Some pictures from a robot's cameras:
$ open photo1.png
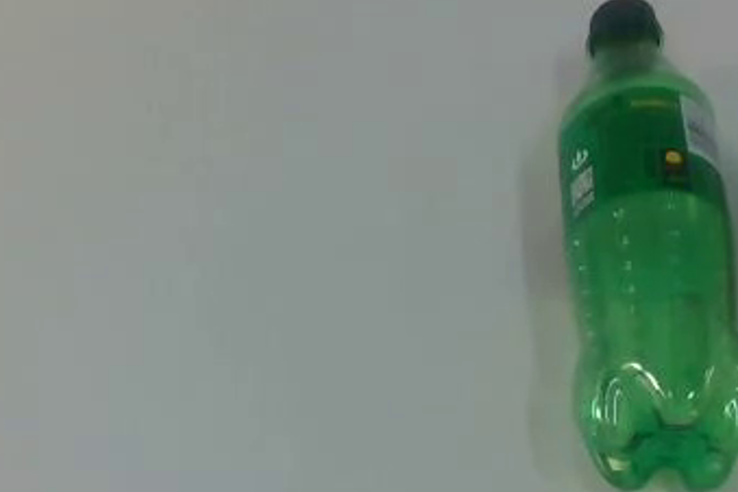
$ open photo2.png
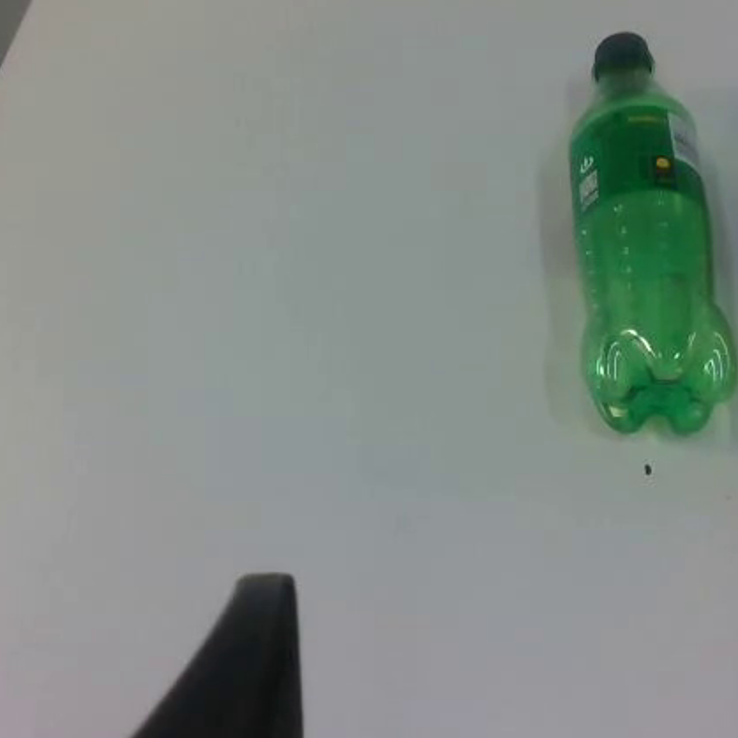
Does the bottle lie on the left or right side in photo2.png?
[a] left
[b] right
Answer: [b] right
